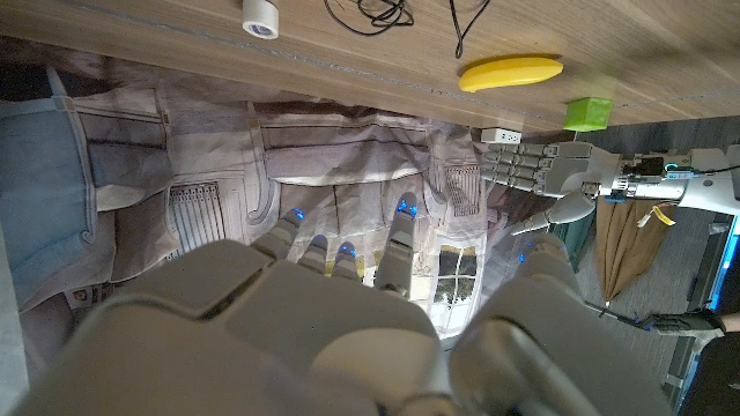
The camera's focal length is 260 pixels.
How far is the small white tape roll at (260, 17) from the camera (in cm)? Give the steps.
True size ≈ 4.2 cm
Edge pixels: (242, 20), (279, 20)
Size in the image = 279 − 242 = 37 px
Distance = focal length × true size / size in the image = 260 × 4.2 / 37 = 29.5 cm
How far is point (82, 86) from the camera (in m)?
0.543
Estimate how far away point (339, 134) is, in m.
0.759
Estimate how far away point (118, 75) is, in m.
0.559
